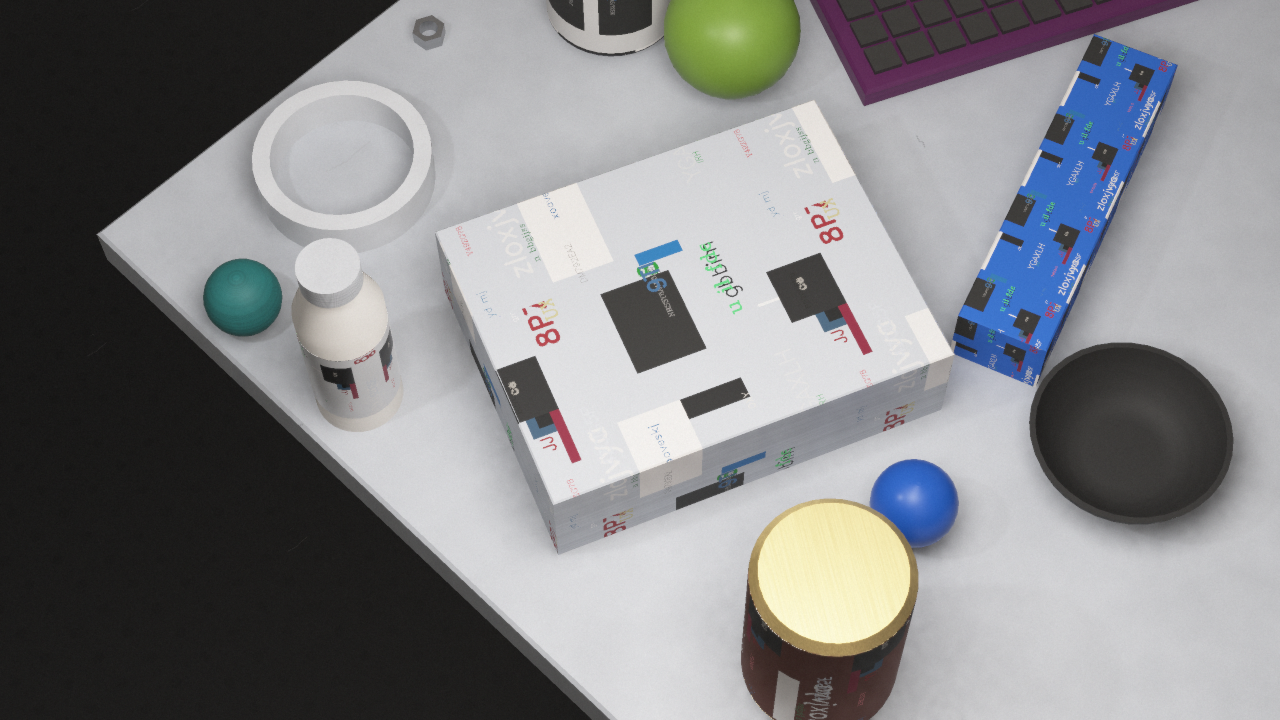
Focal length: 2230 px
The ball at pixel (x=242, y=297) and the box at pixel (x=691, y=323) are twenty-three centimetres apart.
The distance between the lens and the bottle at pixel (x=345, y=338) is one hundred five centimetres.
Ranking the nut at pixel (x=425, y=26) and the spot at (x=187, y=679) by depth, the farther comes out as the spot at (x=187, y=679).
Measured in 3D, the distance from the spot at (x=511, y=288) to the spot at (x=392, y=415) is nine centimetres.
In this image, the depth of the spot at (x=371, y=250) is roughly one hundred eighteen centimetres.
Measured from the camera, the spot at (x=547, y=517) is one hundred eight centimetres away.
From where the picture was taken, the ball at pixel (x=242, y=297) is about one hundred twelve centimetres away.
